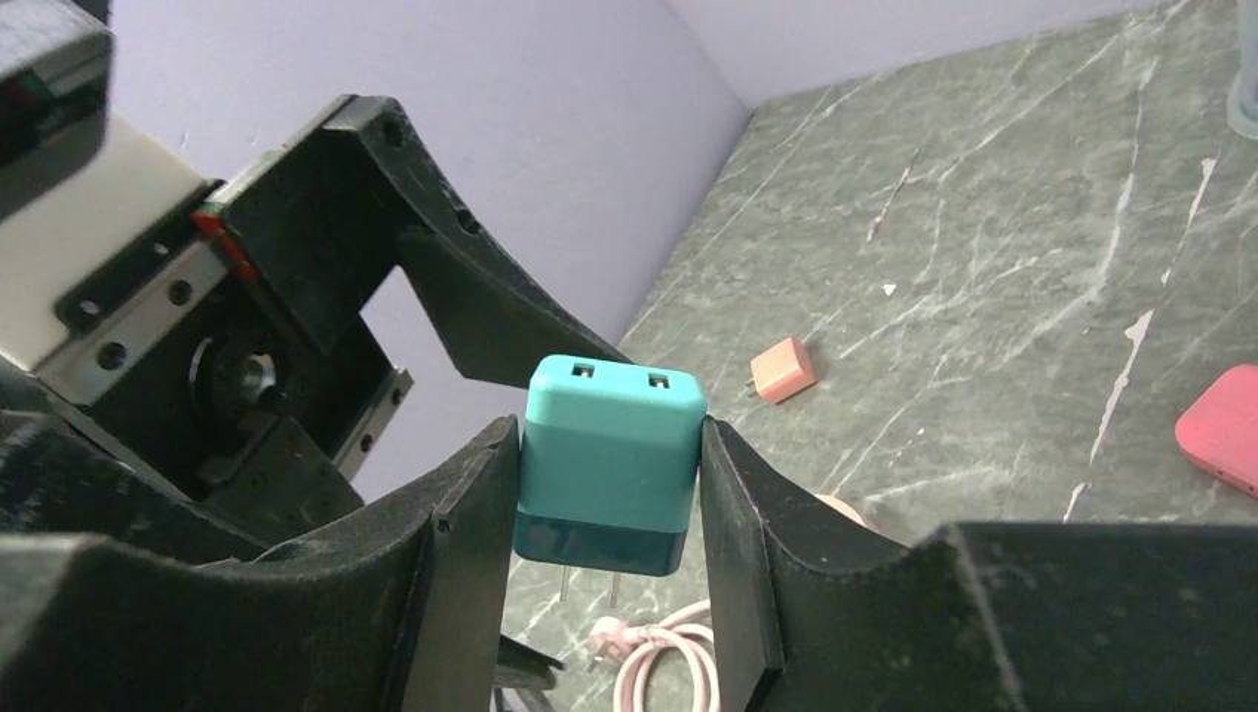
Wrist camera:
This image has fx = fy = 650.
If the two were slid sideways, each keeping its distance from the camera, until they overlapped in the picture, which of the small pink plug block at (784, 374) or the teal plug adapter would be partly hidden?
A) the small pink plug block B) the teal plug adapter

A)

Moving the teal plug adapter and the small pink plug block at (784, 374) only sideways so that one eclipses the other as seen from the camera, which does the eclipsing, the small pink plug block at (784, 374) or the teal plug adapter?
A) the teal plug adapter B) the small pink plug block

A)

